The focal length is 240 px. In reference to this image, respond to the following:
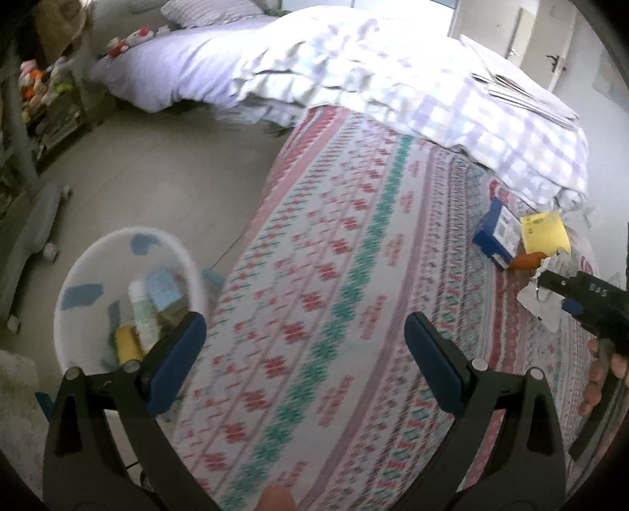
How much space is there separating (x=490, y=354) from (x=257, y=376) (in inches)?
8.07

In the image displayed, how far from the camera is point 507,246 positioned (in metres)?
0.20

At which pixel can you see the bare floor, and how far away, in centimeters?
(157,165), 69.7 centimeters

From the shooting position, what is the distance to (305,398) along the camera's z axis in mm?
139

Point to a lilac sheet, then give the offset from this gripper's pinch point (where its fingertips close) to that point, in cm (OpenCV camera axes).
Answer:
(177, 67), offset (-37.3, -56.0, 35.4)

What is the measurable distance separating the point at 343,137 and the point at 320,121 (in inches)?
1.89

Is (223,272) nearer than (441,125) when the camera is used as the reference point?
No

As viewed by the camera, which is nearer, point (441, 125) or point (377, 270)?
point (377, 270)

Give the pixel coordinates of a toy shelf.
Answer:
(39,90)

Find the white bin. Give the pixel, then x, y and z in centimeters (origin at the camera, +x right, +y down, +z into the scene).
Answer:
(130, 232), at (-18.2, -1.6, 20.4)

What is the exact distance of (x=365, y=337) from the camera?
6.51 inches

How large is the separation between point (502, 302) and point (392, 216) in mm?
158

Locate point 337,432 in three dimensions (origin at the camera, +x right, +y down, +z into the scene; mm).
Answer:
(21, 124, 126)

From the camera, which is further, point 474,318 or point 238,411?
point 474,318

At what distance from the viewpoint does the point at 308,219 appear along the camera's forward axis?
0.22 metres

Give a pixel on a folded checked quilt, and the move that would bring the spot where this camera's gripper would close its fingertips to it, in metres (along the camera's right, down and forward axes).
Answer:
(433,90), offset (0.177, -0.252, 0.119)

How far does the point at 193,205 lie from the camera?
616 mm

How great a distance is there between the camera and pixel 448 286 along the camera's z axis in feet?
0.64

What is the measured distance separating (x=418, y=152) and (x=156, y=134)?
3.274ft

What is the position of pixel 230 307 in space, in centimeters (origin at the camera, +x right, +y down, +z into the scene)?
(-5.5, 4.4, 16.9)

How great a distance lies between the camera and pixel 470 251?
0.723 ft

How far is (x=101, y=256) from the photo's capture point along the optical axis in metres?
0.20
